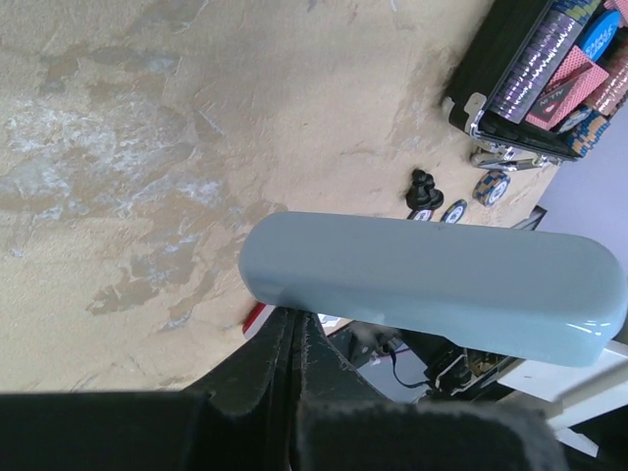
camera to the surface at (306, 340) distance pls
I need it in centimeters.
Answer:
10.3 centimeters
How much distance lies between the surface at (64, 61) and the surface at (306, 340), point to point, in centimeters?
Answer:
12.9 centimeters
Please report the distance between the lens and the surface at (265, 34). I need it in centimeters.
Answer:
18.7 centimeters
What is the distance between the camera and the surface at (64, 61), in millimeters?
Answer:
147 millimeters
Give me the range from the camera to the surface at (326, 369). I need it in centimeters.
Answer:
8.5 centimeters
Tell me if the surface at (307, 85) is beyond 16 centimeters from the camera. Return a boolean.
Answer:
true
